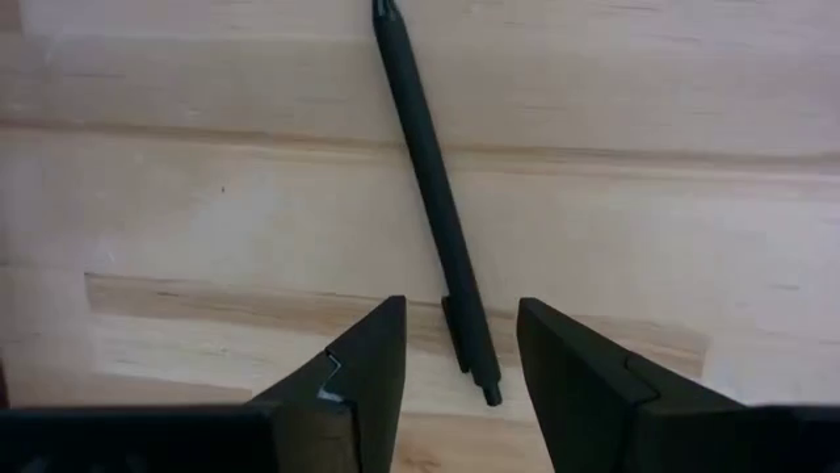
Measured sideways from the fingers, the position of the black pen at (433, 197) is 0.007m to the left.
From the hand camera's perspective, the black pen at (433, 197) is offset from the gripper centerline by 0.019m up.
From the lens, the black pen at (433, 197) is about 0.149m away.
